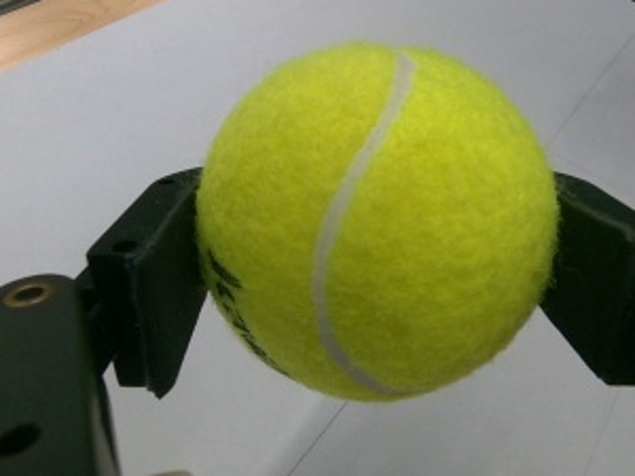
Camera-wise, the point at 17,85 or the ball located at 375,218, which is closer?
ball located at 375,218
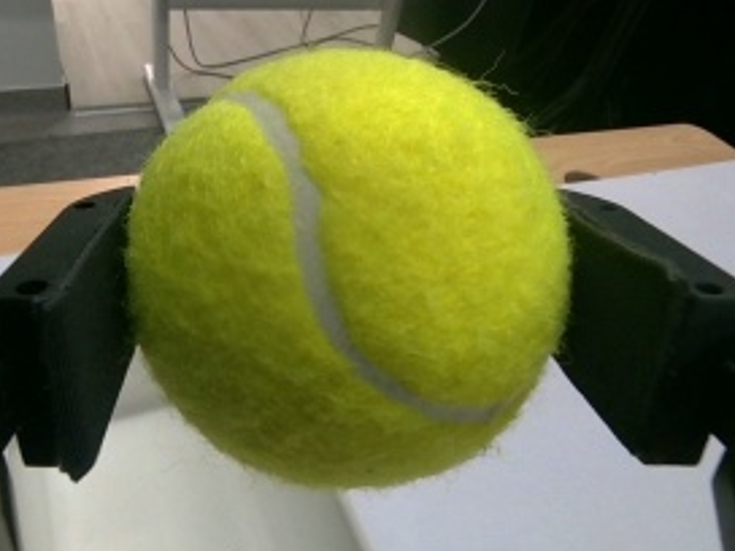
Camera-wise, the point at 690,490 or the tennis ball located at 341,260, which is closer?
tennis ball located at 341,260
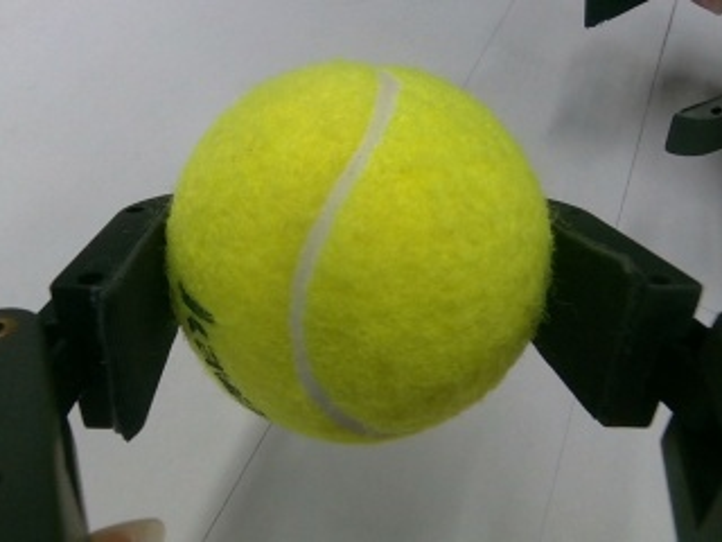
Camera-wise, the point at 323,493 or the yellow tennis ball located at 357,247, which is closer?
yellow tennis ball located at 357,247
